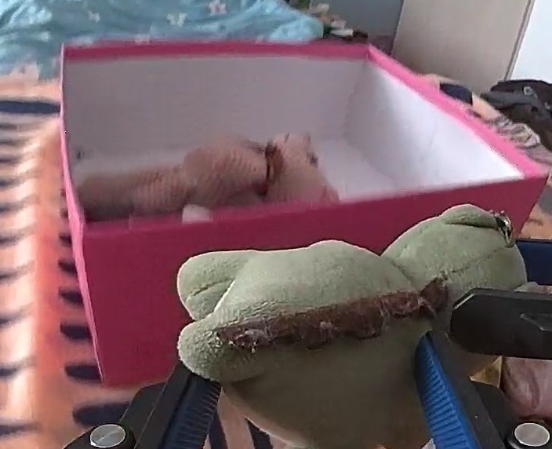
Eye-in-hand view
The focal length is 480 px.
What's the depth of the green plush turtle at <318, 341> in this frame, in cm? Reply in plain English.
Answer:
The z-distance from the camera to the green plush turtle at <318, 341> is 10.2 cm.
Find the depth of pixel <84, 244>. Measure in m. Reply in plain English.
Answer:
Looking through the camera, pixel <84, 244> is about 0.177 m away.
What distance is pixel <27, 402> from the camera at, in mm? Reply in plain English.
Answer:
The distance between the lens and pixel <27, 402> is 211 mm.
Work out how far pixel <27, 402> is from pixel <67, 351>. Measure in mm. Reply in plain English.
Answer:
The straight-line distance between pixel <27, 402> and pixel <67, 351> is 40 mm.
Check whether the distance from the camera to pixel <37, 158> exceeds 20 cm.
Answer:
yep
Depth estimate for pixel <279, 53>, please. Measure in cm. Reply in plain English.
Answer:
Pixel <279, 53> is at a depth of 41.7 cm.
